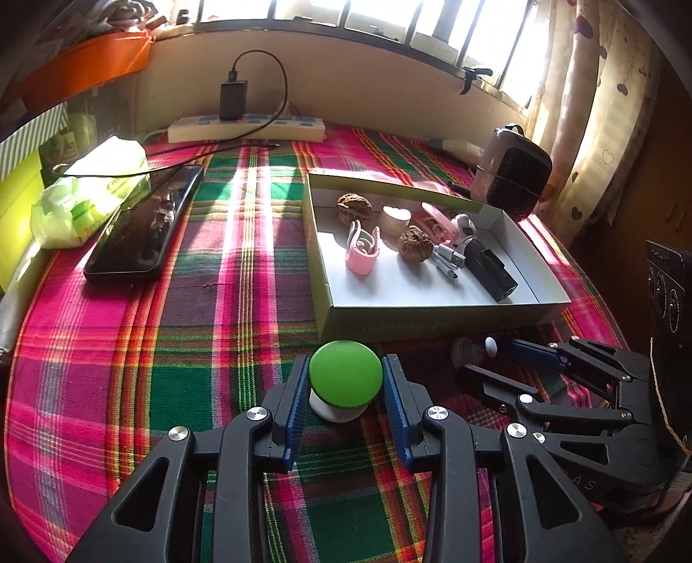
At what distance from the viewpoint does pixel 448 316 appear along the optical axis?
5.89 inches

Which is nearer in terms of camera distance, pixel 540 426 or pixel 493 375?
pixel 540 426

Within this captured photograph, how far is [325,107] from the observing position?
1.450 feet

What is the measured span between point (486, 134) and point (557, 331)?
57.6cm

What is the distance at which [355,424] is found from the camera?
0.127 m

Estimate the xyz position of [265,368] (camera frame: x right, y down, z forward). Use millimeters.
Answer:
(-43, 40, 136)

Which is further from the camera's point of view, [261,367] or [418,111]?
[418,111]

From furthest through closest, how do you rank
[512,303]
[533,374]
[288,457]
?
[512,303], [533,374], [288,457]

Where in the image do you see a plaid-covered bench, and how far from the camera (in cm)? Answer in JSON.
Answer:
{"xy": [242, 303], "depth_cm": 15.8}

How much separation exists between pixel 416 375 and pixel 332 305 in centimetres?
7.2

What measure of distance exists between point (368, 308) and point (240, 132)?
36.0 cm

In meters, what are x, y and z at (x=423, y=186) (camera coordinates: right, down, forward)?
(0.109, -0.152, 0.342)

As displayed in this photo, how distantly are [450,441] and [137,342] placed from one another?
6.50 inches

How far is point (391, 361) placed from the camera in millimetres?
110

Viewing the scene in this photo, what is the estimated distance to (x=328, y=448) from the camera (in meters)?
0.117

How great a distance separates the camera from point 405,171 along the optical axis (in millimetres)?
363

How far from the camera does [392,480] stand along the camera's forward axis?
0.361 ft

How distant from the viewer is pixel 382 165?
36.1cm
